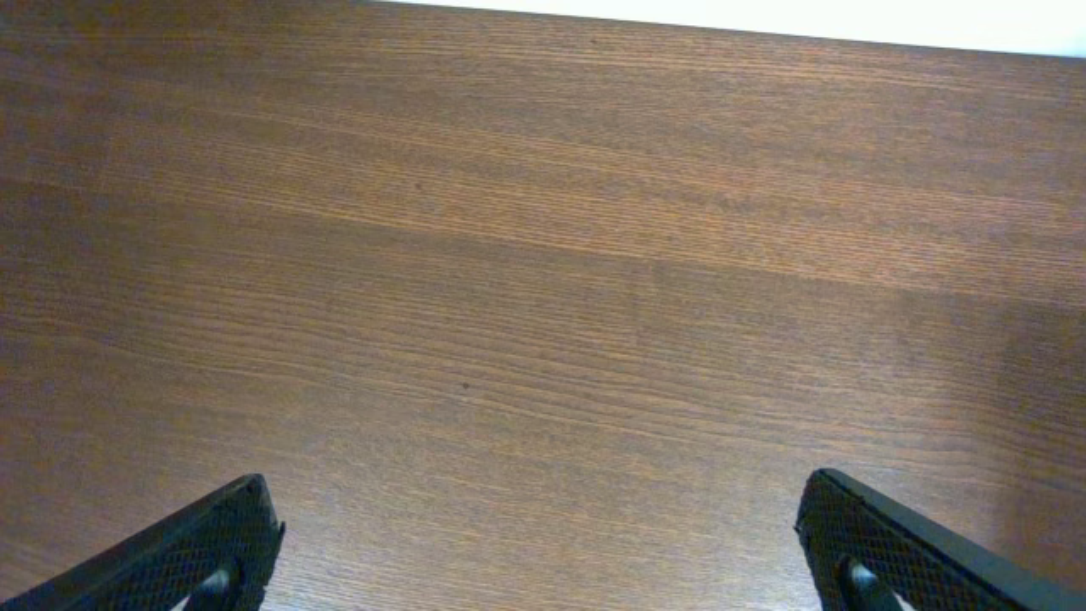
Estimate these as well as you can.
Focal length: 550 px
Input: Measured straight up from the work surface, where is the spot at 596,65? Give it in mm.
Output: 0 millimetres
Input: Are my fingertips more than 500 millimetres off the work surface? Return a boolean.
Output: false
